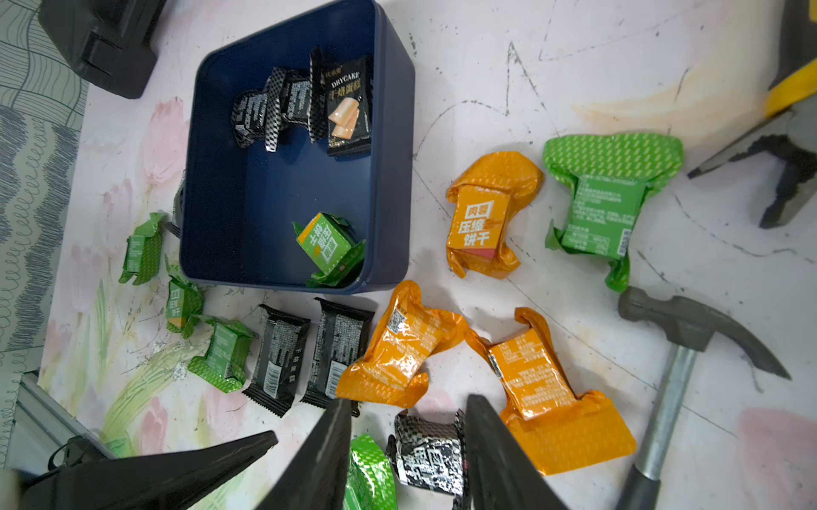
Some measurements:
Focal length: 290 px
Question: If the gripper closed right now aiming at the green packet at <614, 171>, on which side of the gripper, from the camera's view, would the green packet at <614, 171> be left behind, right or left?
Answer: right

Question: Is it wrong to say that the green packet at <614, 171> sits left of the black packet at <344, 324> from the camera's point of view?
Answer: yes

